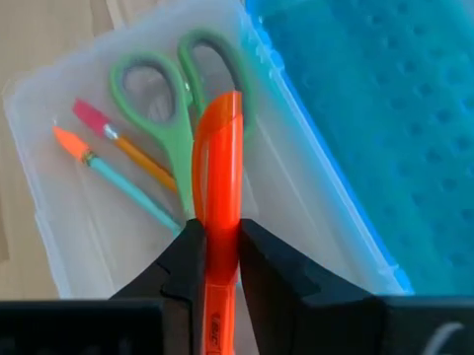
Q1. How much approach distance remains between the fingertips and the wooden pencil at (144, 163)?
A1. The wooden pencil at (144, 163): 79 mm.

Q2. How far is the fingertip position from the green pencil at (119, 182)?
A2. roughly 94 mm

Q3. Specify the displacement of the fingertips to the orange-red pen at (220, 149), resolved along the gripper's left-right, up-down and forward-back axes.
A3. Shift 2 mm to the left, 31 mm up and 4 mm back.

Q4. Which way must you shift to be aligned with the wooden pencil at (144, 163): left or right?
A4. Left for the wooden pencil at (144, 163).

